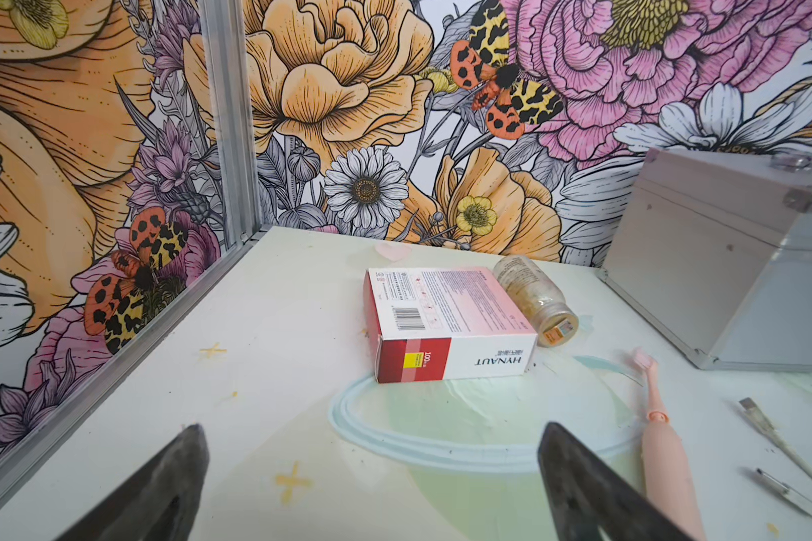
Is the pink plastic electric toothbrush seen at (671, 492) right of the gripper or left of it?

right

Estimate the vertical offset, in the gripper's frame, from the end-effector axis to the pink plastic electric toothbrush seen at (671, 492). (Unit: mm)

120 down

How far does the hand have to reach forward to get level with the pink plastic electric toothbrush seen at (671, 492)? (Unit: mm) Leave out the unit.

56

